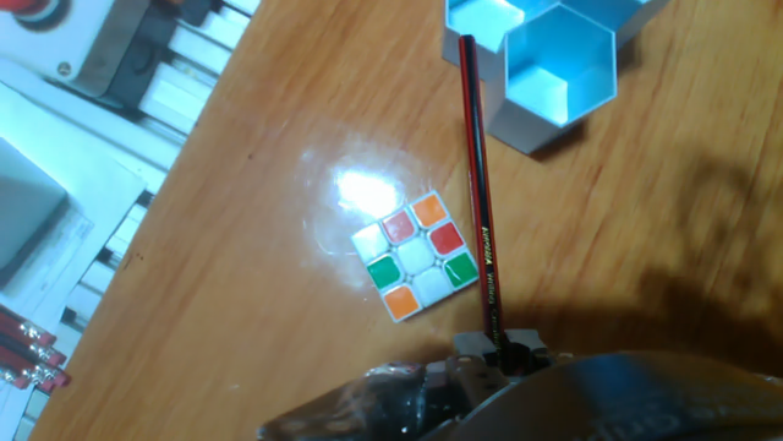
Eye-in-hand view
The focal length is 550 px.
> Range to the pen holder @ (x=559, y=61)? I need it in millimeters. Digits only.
338
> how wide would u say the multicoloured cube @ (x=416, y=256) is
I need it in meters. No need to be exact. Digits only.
0.05
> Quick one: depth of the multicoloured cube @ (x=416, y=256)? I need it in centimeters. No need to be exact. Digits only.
30
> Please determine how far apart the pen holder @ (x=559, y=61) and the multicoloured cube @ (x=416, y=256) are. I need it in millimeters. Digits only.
151
